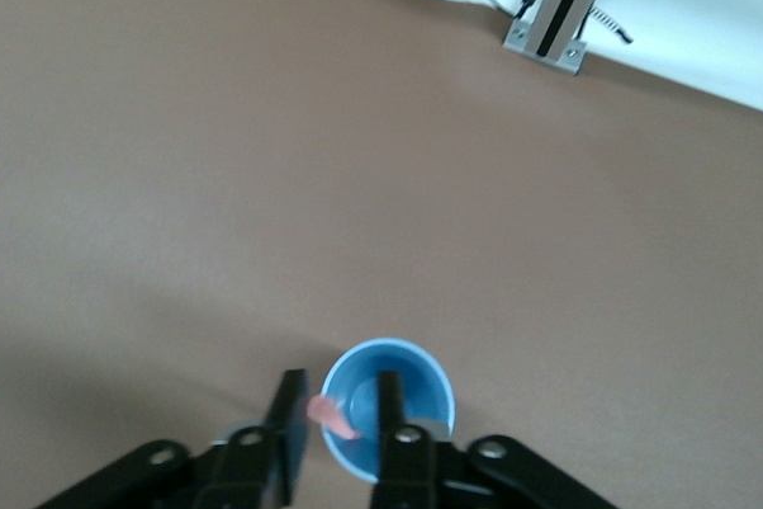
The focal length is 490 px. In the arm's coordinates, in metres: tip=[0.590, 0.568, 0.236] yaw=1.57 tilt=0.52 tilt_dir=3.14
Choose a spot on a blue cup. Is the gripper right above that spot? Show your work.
Blue cup: at (351, 381)
Going straight down, the gripper lands at: (357, 412)
Gap right in the picture: about -0.003 m
Gap up in the picture: about 0.020 m
Picture right, in the arm's axes = (cos(yaw), sin(yaw)) = (cos(1.57), sin(1.57)) = (0.001, 1.000)
Picture up, in the arm's axes = (-sin(yaw), cos(yaw)) = (-1.000, 0.001)
Move = gap right * picture right + gap up * picture up = -0.003 * (0.001, 1.000) + 0.020 * (-1.000, 0.001) = (-0.020, -0.003) m
Target = tip + move = (0.590, 0.568) + (-0.020, -0.003) = (0.570, 0.565) m
Distance to move = sqrt((-0.020)^2 + (-0.003)^2) = 0.02022 m
Lined up (within 0.02 m)? 0.02022 >= 0.02, so no
